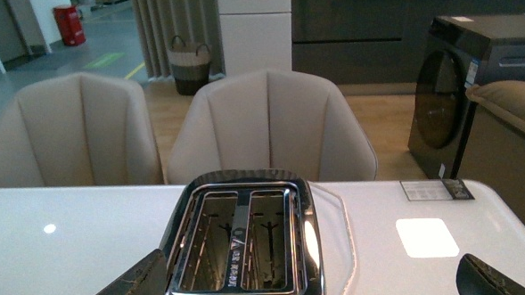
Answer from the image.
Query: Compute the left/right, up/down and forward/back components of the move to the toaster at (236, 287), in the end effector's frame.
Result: left 1.8 in, down 5.9 in, forward 5.4 in
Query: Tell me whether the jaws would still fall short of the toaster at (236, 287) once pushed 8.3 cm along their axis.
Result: yes
